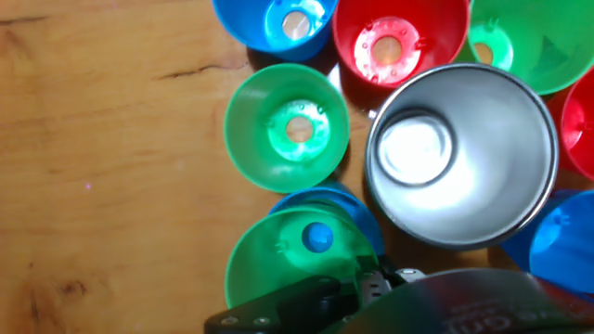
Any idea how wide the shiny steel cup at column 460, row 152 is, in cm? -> 9.2 centimeters, roughly.
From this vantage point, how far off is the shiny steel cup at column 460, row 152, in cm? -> Approximately 32.5 centimeters.
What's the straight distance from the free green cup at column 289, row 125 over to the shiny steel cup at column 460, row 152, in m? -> Just about 0.136 meters.
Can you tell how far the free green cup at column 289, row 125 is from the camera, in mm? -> I'd say 343 millimeters.
